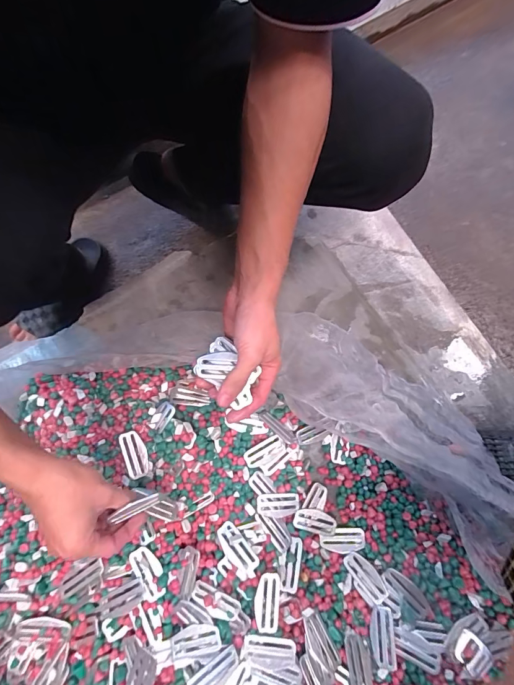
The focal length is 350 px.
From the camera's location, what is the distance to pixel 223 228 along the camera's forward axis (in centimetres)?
71.2

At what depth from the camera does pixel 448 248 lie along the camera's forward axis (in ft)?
2.455

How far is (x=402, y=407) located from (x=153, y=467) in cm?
32.6

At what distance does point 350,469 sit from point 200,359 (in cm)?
28.1

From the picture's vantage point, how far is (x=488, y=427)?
0.510 meters

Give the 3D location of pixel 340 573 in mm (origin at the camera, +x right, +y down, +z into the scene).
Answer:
(111, 305, 462)

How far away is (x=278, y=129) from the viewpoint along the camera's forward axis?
1.010ft

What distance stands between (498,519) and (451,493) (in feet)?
0.206

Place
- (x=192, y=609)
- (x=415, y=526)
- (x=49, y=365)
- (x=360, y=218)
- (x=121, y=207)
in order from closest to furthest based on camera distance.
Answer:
(x=192, y=609) → (x=415, y=526) → (x=49, y=365) → (x=360, y=218) → (x=121, y=207)

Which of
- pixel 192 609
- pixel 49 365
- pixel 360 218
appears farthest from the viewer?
pixel 360 218

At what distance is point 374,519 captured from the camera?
0.473 m

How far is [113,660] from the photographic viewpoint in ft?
1.323

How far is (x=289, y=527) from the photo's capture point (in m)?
0.468

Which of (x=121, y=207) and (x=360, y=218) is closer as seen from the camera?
(x=360, y=218)

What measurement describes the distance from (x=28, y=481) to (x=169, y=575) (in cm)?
22.1

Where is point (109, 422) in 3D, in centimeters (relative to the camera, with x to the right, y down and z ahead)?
(-20.1, 10.9, 47.6)

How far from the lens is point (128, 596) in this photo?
0.424m

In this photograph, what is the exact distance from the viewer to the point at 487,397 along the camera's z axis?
0.527 metres

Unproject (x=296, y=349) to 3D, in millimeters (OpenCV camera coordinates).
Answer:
(53, 9, 464)

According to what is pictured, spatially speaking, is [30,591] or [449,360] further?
[449,360]

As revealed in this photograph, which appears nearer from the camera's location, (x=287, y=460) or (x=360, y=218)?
(x=287, y=460)

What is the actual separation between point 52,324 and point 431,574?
27.34 inches

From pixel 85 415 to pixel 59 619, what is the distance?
23.6 cm
